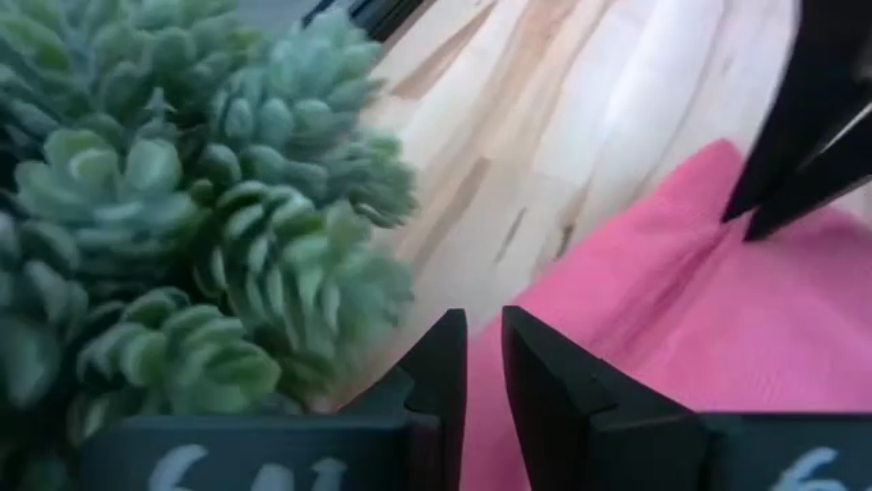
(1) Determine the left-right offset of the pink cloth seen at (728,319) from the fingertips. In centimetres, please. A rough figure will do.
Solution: 8 cm right, more or less.
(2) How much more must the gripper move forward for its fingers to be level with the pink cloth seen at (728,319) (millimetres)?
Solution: Roughly 24 mm ahead of the tips.
